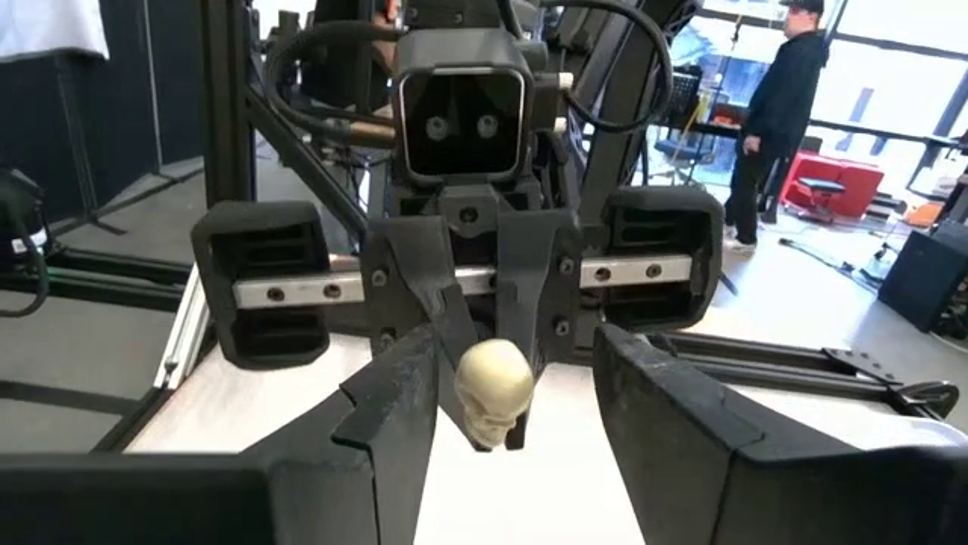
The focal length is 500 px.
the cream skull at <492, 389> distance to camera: 0.10m
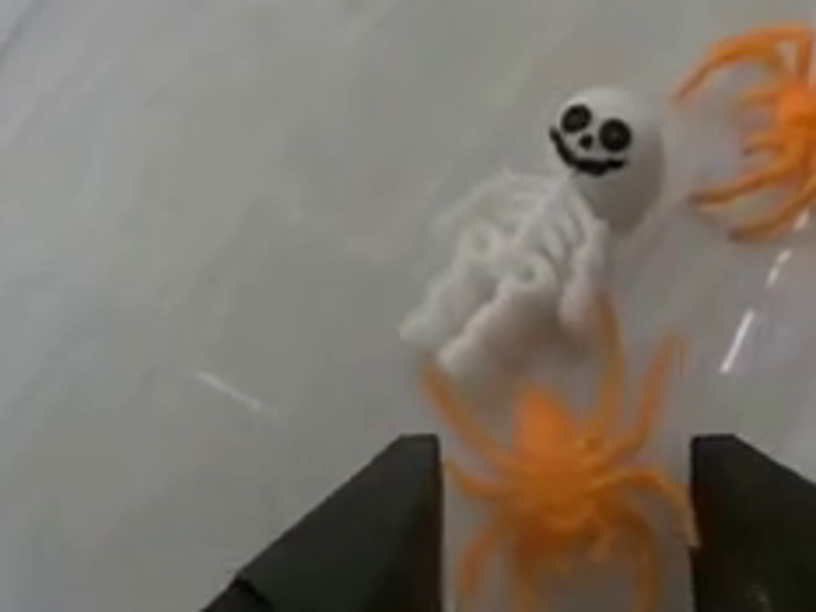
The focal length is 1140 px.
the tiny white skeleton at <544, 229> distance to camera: 0.11m
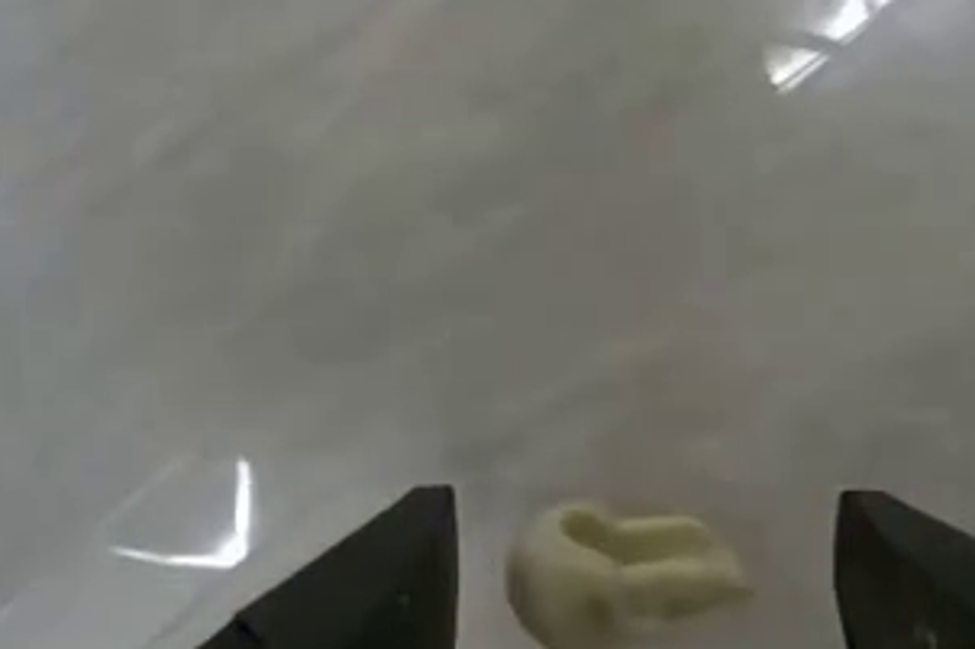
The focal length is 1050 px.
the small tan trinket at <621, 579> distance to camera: 0.11m
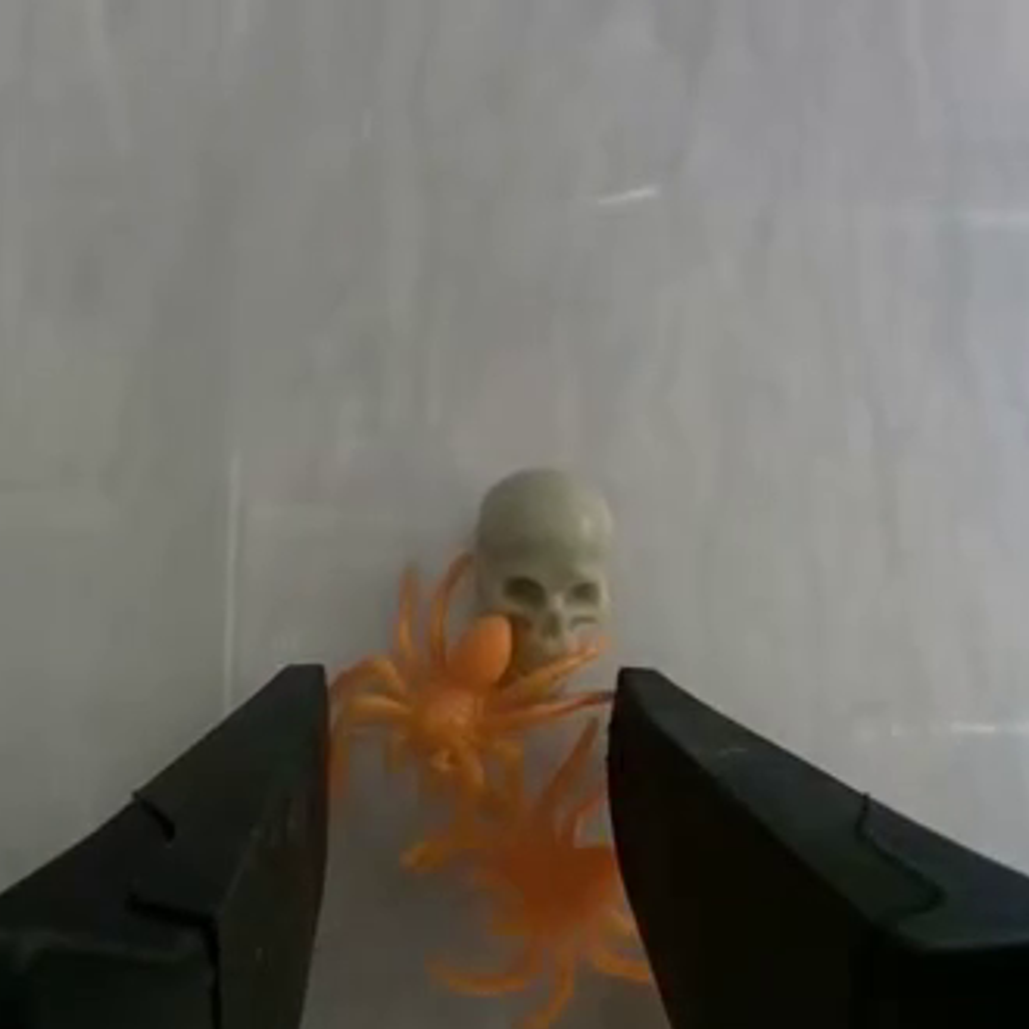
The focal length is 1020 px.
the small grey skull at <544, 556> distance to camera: 0.12m
